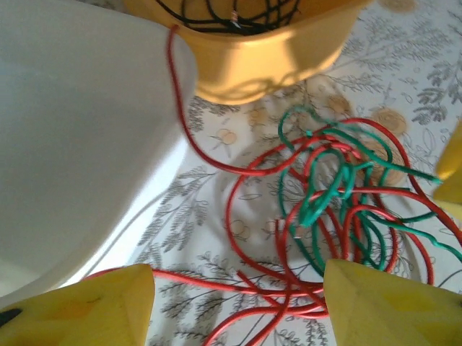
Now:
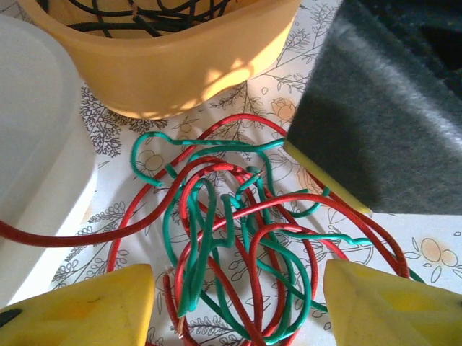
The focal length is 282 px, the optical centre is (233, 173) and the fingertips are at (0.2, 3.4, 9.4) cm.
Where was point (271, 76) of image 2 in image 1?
[327, 76]
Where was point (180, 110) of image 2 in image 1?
[252, 98]
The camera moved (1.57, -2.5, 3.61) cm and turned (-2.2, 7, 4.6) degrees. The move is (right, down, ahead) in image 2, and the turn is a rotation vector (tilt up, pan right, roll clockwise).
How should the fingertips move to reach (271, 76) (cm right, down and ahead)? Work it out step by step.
Match in image 1: (327, 76)
Lens distortion: small
Corrected for the turn = (327, 76) rotated by (2.2, -7, -4.6) degrees = (283, 61)
Disparity in y = 61 - 76 = -15 px
Pixels from centre = 61 - 173 = -112 px
Depth = (focal length × move down - pixels from centre × move ahead) / disparity = (282 × (-2.5) - (-112) × 3.61) / (-15) = (-705 - (-404.32)) / (-15) = -300.68 / (-15) = 20.0 cm
Right of the camera = (x - centre x) × depth / focal length = (271 - 233) × 20.0 / 282 = 2.7 cm
Down from the camera = (y - centre y) × depth / focal length = (76 - 173) × 20.0 / 282 = -6.9 cm
From the fingertips = (right, down, depth) - fingertips = (2.7, -6.9, 20.0) - (0.2, 3.4, 9.4) = (2.5, -10.3, 10.6) cm
Between the fingers? no
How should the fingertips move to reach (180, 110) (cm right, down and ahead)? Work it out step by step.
Match in image 1: (252, 98)
Lens distortion: small
Corrected for the turn = (252, 98) rotated by (2.2, -7, -4.6) degrees = (211, 86)
Disparity in x = 211 - 180 = 31 px
Pixels from centre = 211 - 233 = -22 px
Depth = (focal length × move right - pixels from centre × move ahead) / disparity = (282 × 1.57 - (-22) × 3.61) / 31 = (442.74 - (-79.42)) / 31 = 522.16 / 31 = 16.8 cm
Right of the camera = (x - centre x) × depth / focal length = (180 - 233) × 16.8 / 282 = -3.2 cm
Down from the camera = (y - centre y) × depth / focal length = (110 - 173) × 16.8 / 282 = -3.8 cm
From the fingertips = (right, down, depth) - fingertips = (-3.2, -3.8, 16.8) - (0.2, 3.4, 9.4) = (-3.4, -7.2, 7.4) cm
Between the fingers? no
